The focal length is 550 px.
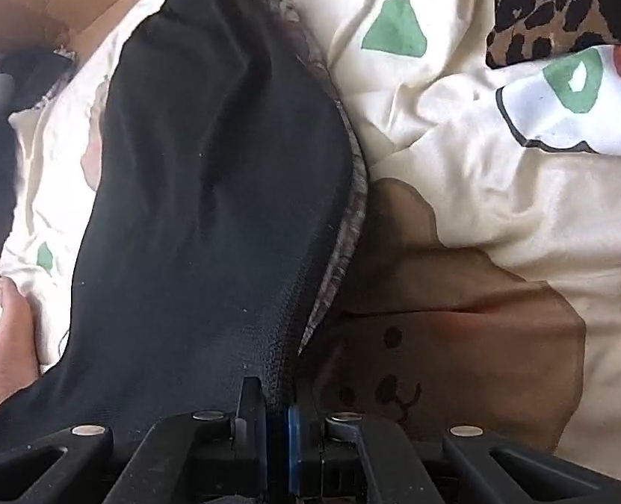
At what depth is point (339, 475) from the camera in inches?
3.55

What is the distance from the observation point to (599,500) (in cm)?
6.1

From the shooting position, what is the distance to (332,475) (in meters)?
0.090

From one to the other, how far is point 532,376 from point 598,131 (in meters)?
0.103

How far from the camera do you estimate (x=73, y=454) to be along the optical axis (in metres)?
0.074

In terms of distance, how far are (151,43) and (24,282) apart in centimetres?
43.8

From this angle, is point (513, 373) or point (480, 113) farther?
point (480, 113)

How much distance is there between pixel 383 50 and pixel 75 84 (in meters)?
0.598

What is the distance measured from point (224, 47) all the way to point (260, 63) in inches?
1.63

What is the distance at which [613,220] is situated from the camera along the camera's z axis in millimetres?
199

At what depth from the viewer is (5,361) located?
611 millimetres

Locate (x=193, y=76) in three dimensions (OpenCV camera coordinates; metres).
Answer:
(-0.085, -0.129, 0.389)

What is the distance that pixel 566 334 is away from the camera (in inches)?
8.23

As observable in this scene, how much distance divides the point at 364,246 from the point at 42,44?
90.9 cm

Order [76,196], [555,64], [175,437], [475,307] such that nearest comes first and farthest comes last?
1. [175,437]
2. [555,64]
3. [475,307]
4. [76,196]

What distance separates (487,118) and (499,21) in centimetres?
5.7

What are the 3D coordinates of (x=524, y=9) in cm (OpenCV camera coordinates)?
(10.7, -11.9, 24.1)

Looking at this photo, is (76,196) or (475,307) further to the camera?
(76,196)

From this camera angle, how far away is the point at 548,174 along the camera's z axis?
221 millimetres

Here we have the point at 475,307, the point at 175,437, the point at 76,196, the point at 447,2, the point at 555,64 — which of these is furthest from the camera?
the point at 76,196

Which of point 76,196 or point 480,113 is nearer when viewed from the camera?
point 480,113

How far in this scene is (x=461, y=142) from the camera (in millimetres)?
256

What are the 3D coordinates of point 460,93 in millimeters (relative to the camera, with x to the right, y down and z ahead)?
(75, -78, 262)
